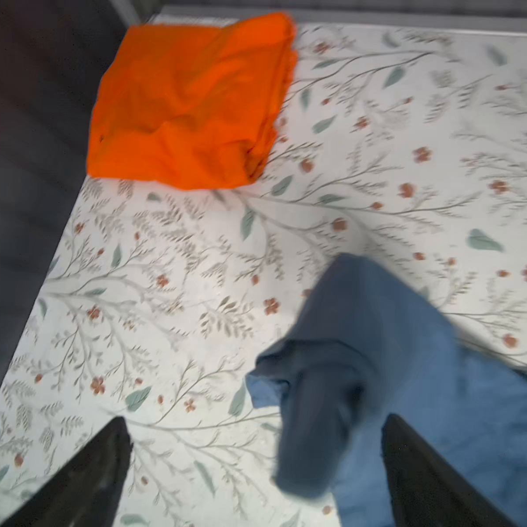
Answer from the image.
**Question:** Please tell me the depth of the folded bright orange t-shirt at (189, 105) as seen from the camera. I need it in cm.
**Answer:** roughly 35.0 cm

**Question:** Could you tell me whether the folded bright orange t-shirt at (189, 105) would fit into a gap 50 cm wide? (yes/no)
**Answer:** yes

